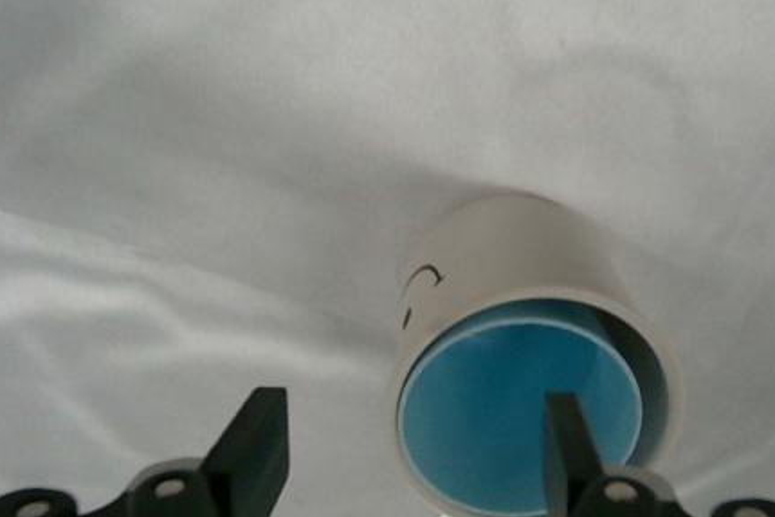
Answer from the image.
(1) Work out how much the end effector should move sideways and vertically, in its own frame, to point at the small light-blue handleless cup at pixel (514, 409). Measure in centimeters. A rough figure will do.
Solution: Shift 3 centimeters right and 3 centimeters down.
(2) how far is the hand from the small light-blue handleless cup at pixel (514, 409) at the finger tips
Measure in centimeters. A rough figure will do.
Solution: Close to 10 centimeters.
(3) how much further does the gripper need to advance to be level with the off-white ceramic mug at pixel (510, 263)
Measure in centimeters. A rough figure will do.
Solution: Looks like 5 centimeters.
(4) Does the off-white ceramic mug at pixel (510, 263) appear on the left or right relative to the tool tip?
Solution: Right!
